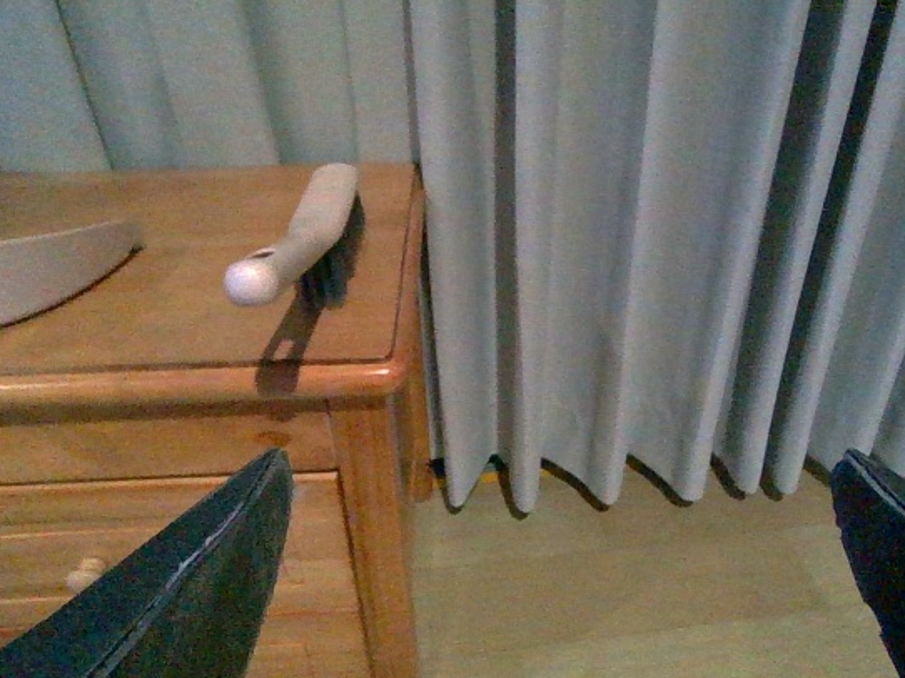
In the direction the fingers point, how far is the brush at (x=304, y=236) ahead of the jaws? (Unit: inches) 11.9
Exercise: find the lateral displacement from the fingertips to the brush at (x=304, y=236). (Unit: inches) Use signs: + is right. -5.1
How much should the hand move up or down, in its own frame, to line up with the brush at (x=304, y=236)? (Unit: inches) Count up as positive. -3.4
